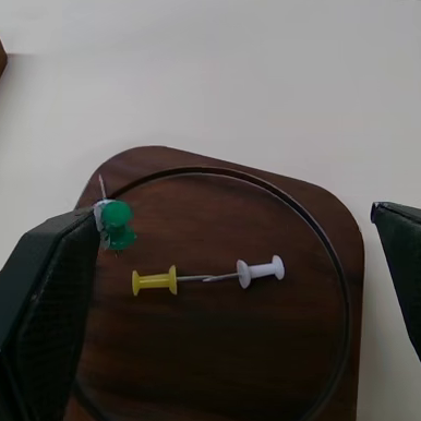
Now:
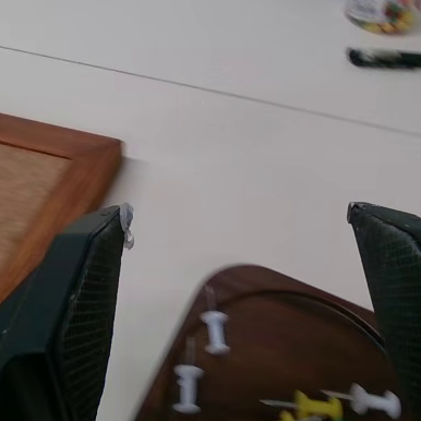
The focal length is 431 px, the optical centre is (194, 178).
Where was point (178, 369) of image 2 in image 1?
hidden
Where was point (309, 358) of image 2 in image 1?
[216, 234]
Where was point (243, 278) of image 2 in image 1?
[141, 162]
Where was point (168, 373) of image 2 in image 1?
hidden
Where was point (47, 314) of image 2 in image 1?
on the gripper
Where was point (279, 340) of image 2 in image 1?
[183, 221]
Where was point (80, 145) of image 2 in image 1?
out of view
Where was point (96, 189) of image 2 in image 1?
out of view
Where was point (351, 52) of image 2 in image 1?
out of view
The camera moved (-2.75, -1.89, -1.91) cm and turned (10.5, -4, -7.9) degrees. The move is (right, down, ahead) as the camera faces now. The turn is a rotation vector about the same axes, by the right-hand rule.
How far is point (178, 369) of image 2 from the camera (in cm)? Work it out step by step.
Match in image 1: hidden, so can't triangulate
Depth ≈ 14.2 cm
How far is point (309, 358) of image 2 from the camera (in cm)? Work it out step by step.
Match in image 1: (216, 234)
Lens distortion: small
Corrected for the turn = (216, 234) rotated by (-10.5, 4, 7.9) degrees = (234, 322)
Disparity in x = 234 - 309 = -75 px
Pixels from centre = 234 - 194 = 40 px
Depth = (focal length · move right - pixels from centre · move ahead) / disparity = (431 · (-2.75) - 40 · (-1.91)) / (-75) = (-1185.25 - (-76.4)) / (-75) = -1108.85 / (-75) = 14.8 cm
